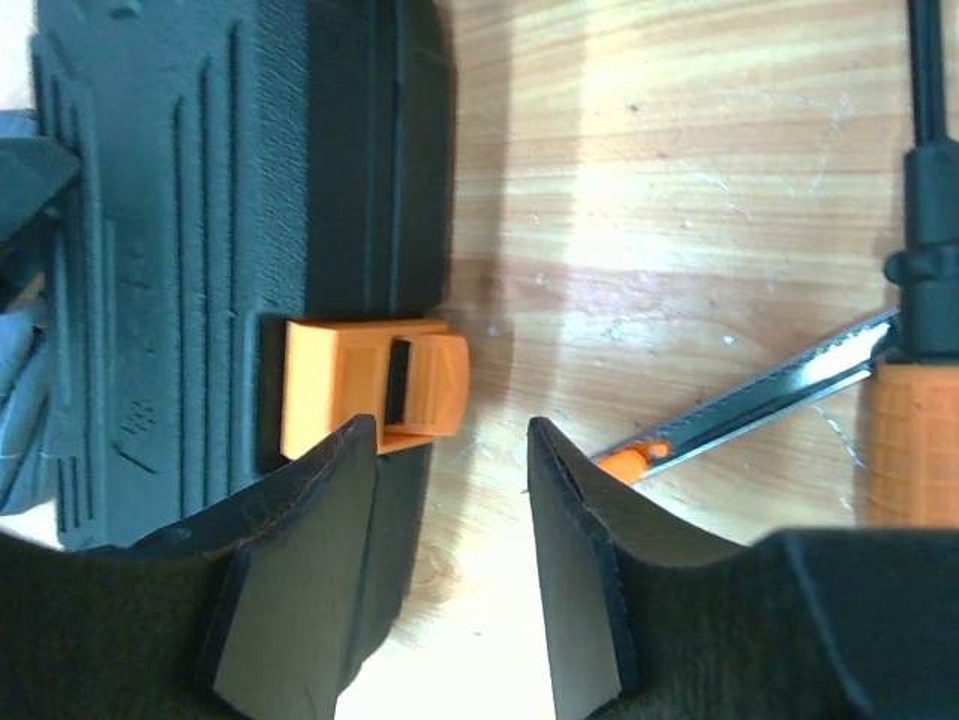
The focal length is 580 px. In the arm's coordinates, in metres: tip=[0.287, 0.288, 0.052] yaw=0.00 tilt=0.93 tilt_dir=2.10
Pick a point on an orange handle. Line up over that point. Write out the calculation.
Orange handle: pixel (914, 488)
Going straight down, the gripper lands at: (523, 408)
Gap right in the image ≈ 0.097 m
Gap up in the image ≈ -0.001 m
Image right, in the arm's axes = (cos(yaw), sin(yaw)) = (cos(0.00), sin(0.00)) = (1.000, 0.000)
Image up, in the arm's axes = (-sin(yaw), cos(yaw)) = (0.000, 1.000)
Move = gap right * image right + gap up * image up = 0.097 * (1.000, 0.000) + (-0.001) * (0.000, 1.000) = (0.097, -0.001) m
Target = tip + move = (0.287, 0.288) + (0.097, -0.001) = (0.384, 0.287) m
Length of the move = sqrt(0.097^2 + (-0.001)^2) = 0.097 m
Already lined up (within 0.02 m)? 0.097 >= 0.02, so no
